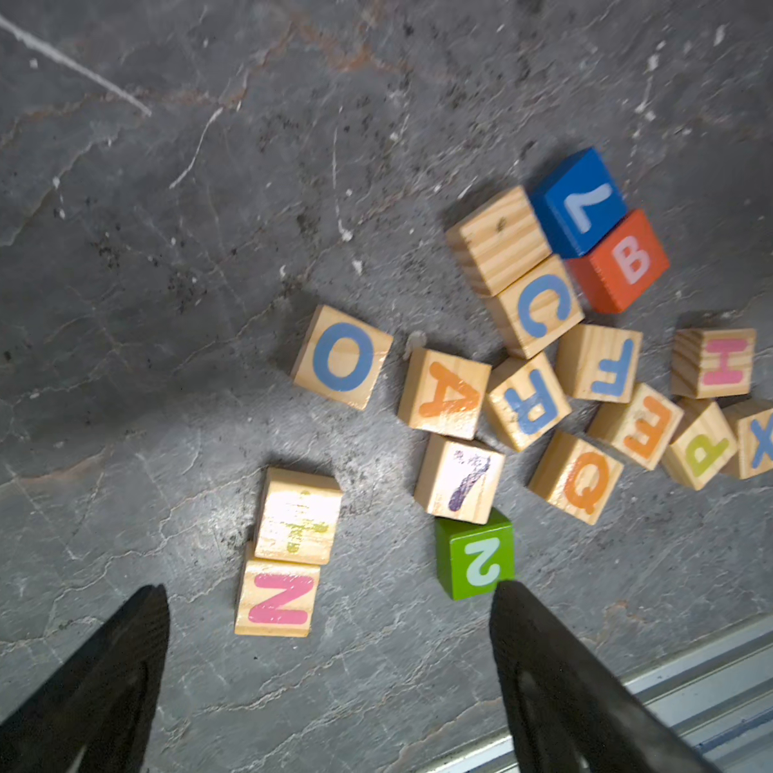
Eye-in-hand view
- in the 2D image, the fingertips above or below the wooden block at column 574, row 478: below
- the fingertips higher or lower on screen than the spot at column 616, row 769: higher
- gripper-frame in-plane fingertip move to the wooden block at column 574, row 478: 10.7 centimeters right, then 3.8 centimeters down
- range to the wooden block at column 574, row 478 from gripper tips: 14.3 centimeters
